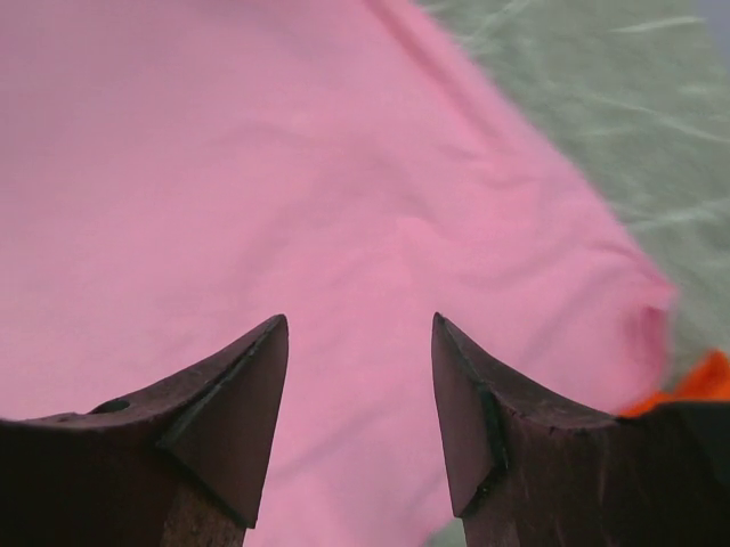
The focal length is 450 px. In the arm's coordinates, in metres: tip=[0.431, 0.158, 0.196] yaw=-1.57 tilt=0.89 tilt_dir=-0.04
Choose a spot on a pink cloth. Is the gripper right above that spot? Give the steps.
Pink cloth: at (221, 164)
Spot straight below the gripper: (356, 299)
Offset right in the picture ≈ -0.100 m
Offset up in the picture ≈ 0.099 m
Picture right, in the arm's axes = (cos(yaw), sin(yaw)) = (cos(-1.57), sin(-1.57)) = (0.001, -1.000)
Picture up, in the arm's axes = (-sin(yaw), cos(yaw)) = (1.000, 0.001)
Move = offset right * picture right + offset up * picture up = -0.100 * (0.001, -1.000) + 0.099 * (1.000, 0.001) = (0.099, 0.100) m
New position = tip + move = (0.431, 0.158) + (0.099, 0.100) = (0.530, 0.258) m
Distance to move = sqrt(0.099^2 + 0.100^2) = 0.141 m
Lined up (within 0.02 m)? 0.141 >= 0.02, so no
